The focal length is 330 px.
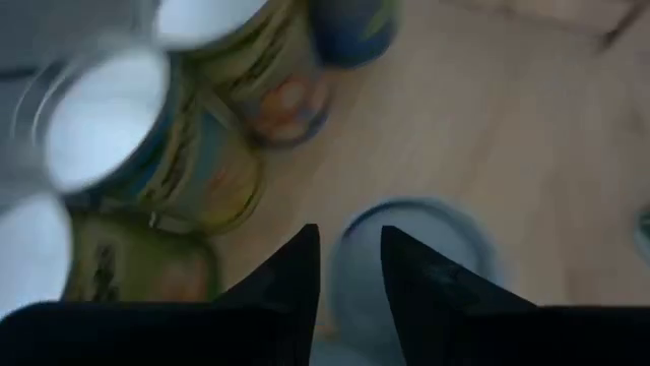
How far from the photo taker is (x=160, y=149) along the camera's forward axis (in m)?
0.120

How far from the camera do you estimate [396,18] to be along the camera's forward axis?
211 mm

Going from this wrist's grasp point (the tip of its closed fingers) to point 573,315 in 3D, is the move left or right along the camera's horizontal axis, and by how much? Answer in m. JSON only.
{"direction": "right", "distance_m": 0.017}

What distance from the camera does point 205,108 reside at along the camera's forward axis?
0.144 meters

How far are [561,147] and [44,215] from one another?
381 millimetres

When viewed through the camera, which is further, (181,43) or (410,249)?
(181,43)

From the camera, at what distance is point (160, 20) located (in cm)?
11.9

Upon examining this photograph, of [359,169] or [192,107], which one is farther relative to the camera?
[359,169]

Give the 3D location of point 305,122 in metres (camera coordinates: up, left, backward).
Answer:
(0.037, 0.013, -0.194)

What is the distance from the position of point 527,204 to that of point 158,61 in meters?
0.177

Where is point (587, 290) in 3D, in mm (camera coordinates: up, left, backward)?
(-88, -219, -274)

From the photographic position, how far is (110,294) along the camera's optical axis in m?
0.122

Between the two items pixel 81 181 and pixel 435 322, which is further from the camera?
pixel 81 181

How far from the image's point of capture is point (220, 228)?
18.9 cm

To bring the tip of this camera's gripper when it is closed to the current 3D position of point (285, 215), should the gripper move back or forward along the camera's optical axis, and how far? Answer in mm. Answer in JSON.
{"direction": "forward", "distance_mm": 80}

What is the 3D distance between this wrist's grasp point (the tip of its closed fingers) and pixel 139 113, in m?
0.086

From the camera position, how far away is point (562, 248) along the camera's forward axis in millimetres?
287

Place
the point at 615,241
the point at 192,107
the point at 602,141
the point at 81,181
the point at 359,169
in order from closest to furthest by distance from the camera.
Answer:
the point at 81,181 < the point at 192,107 < the point at 359,169 < the point at 615,241 < the point at 602,141

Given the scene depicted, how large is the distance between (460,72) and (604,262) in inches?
8.75

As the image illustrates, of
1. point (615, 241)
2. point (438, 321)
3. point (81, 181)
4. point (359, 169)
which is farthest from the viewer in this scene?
point (615, 241)

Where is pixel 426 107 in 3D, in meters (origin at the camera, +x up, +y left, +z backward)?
(0.046, -0.058, -0.192)

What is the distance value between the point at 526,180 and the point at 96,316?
0.611 ft

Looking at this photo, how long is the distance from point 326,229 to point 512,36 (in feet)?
0.522

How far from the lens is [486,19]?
0.201 metres

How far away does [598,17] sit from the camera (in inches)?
13.39

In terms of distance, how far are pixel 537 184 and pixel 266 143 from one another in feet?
0.495

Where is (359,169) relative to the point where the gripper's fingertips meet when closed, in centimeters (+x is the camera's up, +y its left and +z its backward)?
(2.8, -0.8, -7.9)
